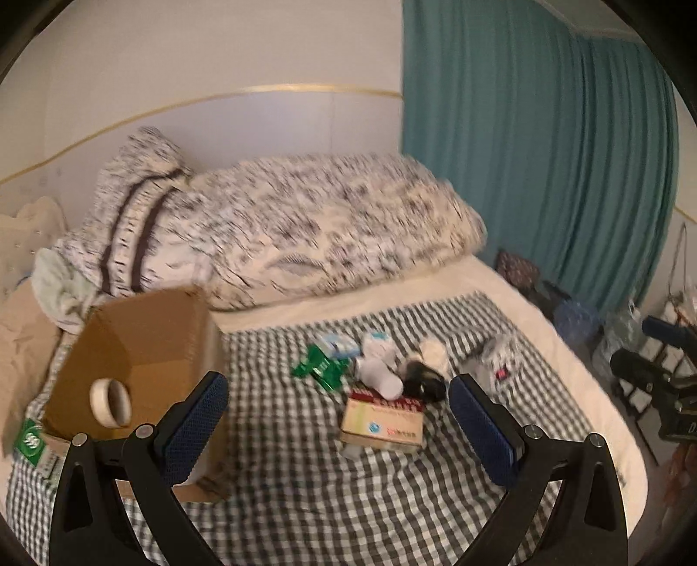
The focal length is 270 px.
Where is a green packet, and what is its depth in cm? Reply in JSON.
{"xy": [327, 370], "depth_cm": 40.7}
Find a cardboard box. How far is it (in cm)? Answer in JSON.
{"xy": [373, 421], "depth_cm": 31.5}
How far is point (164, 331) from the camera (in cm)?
38.9
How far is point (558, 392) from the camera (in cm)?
33.9
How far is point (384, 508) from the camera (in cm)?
24.5
